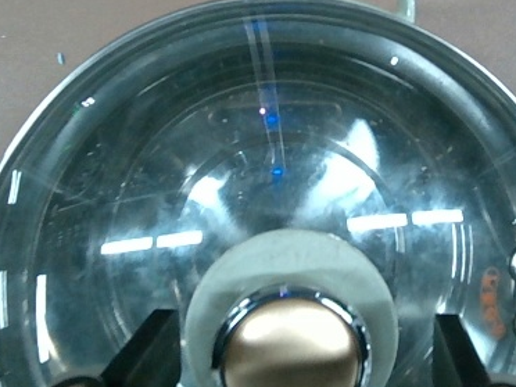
Which way is the copper-coloured knob seen at (289, 364) from the fingertips, left or right, and how far? (Unit: meters) Relative to the jaws, the side-to-side position of the copper-coloured knob seen at (289, 364) is 0.004 metres to the left.
What distance separates the copper-coloured knob seen at (289, 364) from the camera? (Unit: meters) The z-distance from the camera to the copper-coloured knob seen at (289, 364) is 0.148 metres.
